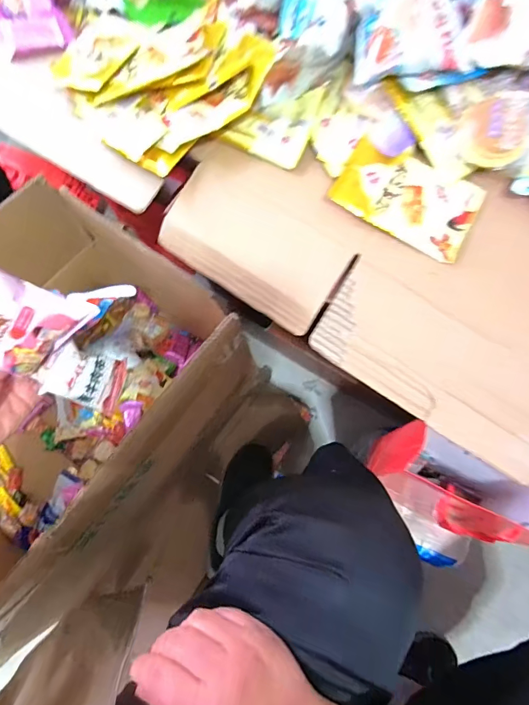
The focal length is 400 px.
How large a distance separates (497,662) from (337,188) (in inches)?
23.37

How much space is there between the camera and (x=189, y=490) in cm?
81.3

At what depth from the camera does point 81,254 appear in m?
0.70

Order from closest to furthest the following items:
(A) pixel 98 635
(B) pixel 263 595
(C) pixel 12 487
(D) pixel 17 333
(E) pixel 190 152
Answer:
(B) pixel 263 595 → (D) pixel 17 333 → (A) pixel 98 635 → (E) pixel 190 152 → (C) pixel 12 487

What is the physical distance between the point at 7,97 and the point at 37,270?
0.24m

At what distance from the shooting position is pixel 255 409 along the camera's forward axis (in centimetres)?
87.2

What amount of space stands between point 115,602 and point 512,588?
73.5 cm

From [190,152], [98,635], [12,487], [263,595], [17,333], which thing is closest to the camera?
[263,595]

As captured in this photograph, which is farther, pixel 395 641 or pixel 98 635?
pixel 98 635

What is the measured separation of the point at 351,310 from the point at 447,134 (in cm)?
22.7

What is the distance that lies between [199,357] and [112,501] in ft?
0.73

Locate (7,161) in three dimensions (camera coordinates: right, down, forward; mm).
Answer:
(-608, -452, 949)

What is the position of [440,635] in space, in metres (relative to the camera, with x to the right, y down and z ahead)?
(0.336, 0.542, 0.767)

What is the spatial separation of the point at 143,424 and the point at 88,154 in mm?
347

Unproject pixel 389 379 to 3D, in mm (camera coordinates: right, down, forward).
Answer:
(138, 29, 442)

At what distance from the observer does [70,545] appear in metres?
0.49

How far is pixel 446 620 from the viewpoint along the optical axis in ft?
2.54

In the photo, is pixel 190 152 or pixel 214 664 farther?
pixel 190 152

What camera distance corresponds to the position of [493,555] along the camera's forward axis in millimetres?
782

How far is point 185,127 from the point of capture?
0.46m

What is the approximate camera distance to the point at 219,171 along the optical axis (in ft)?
1.59

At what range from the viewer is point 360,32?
440 millimetres

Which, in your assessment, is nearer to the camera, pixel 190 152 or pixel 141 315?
pixel 190 152
